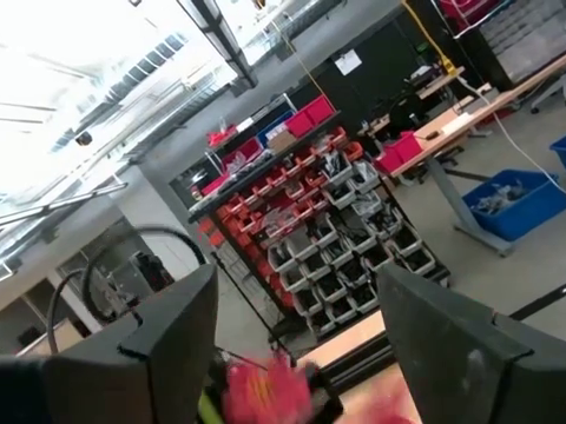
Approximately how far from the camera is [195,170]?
4945mm

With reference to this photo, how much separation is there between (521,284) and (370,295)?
0.774 m

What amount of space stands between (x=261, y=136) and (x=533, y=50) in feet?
8.740

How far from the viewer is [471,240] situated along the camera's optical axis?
2.590 meters

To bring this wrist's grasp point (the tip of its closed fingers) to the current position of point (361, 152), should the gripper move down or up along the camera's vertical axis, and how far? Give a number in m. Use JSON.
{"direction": "up", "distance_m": 0.360}

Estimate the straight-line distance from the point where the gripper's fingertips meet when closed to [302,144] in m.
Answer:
2.158

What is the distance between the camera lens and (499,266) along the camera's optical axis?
218.4 centimetres

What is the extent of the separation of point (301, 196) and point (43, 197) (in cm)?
383.6

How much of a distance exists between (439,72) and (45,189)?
4875 mm

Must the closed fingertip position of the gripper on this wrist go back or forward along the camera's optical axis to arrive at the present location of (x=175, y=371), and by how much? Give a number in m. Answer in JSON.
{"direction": "back", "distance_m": 0.041}

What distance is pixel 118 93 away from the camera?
3.968 m

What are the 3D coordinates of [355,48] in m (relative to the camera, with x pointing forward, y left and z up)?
(4.589, -0.860, 1.952)

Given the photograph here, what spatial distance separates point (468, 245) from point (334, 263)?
960mm

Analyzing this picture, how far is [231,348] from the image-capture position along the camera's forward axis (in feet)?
10.988

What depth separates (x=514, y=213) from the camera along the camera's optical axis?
7.508 feet

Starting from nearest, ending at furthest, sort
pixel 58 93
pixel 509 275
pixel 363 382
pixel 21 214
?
pixel 363 382 < pixel 509 275 < pixel 58 93 < pixel 21 214

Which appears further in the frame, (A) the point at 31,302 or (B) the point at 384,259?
(A) the point at 31,302

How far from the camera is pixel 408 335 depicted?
0.089 m

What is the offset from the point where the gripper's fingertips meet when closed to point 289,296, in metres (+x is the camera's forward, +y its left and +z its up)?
(2.389, -0.035, -0.534)

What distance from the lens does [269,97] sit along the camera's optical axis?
189.34 inches

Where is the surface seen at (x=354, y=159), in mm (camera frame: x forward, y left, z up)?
(2196, -403, 299)

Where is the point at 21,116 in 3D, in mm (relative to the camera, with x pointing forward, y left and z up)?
(3400, 2459, 906)

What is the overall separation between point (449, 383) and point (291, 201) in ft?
7.440

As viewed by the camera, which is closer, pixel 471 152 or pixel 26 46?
pixel 26 46

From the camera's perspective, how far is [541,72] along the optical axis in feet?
6.624

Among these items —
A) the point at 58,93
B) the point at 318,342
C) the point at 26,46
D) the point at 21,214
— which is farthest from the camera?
the point at 21,214
